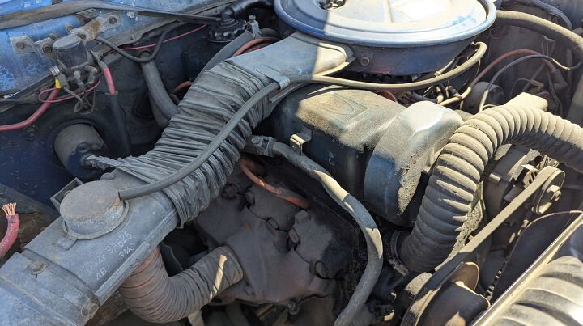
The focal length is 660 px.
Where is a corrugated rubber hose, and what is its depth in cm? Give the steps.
Pixel: (471, 168)
Edges: (398, 252), (546, 105)
Size in the image = √((546 - 398)² + (252 - 105)²) = 209 px
Actual size ≈ 24.6 cm
Depth = focal length × actual size / size in the image = 660 × 24.6 / 209 = 77.7 cm
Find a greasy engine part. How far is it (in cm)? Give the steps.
Pixel: (368, 141)
Edges: (277, 107), (429, 166)
Size in the image = √((429 - 277)² + (166 - 107)²) = 163 px
Actual size ≈ 20.0 cm
Depth = focal length × actual size / size in the image = 660 × 20.0 / 163 = 81.0 cm
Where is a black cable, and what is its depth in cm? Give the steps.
Pixel: (269, 91)
Edges: (120, 191), (479, 42)
Size in the image = √((479 - 120)² + (191 - 42)²) = 389 px
Actual size ≈ 46.8 cm
Depth = focal length × actual size / size in the image = 660 × 46.8 / 389 = 79.4 cm
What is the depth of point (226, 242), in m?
0.95
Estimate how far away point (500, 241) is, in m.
1.02
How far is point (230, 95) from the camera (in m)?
0.85
